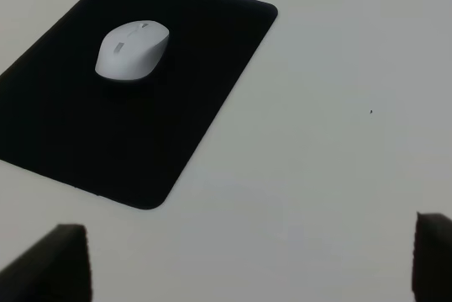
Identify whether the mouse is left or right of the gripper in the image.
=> left
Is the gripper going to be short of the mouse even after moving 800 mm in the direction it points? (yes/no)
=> no
